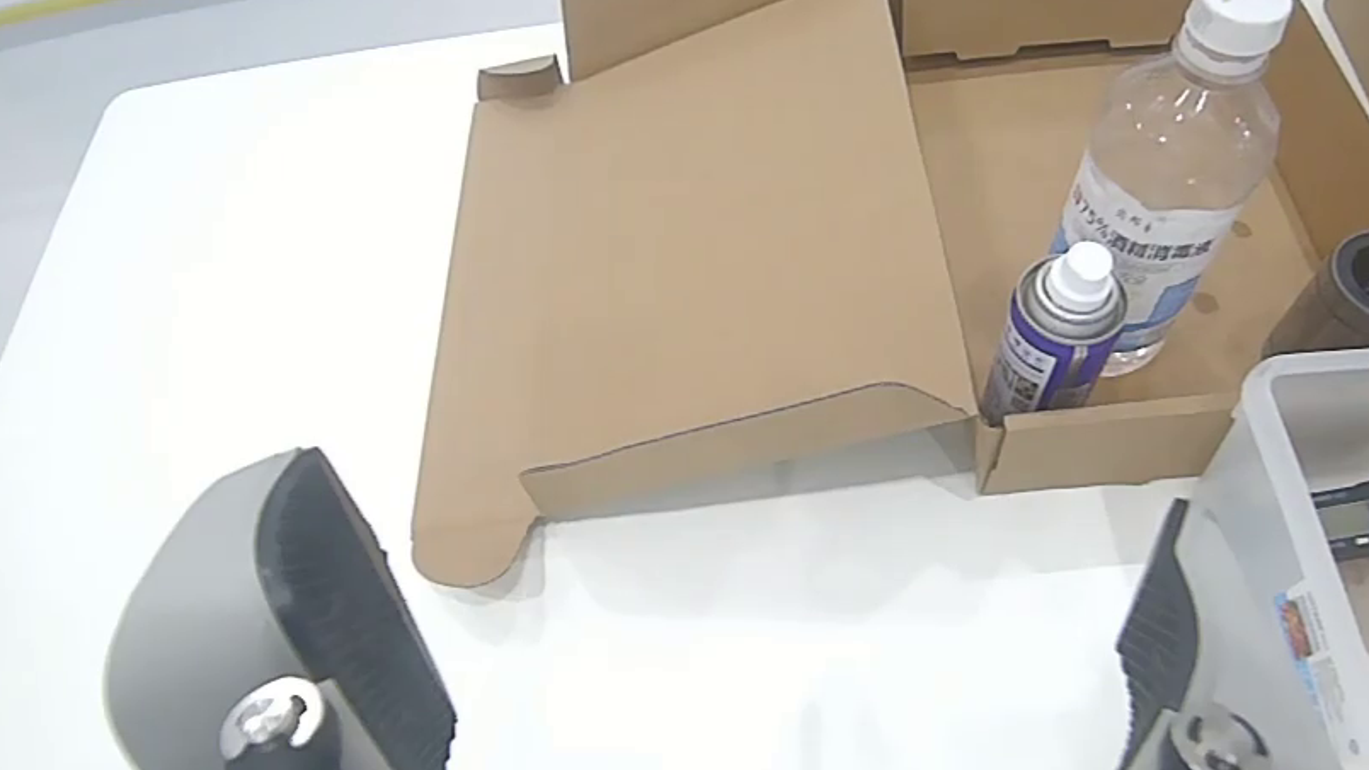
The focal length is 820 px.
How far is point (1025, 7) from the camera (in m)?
0.483
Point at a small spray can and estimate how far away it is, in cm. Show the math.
Location: (1070, 304)
Opposite edges: (1008, 322), (1109, 353)
Apparent size = √((1109 − 1008)² + (353 − 322)²) = 106 px
Real size ≈ 4.0 cm
Depth = focal length × real size / apparent size = 820 × 4.0 / 106 = 30.9 cm
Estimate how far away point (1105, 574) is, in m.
0.362
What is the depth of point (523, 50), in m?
0.559
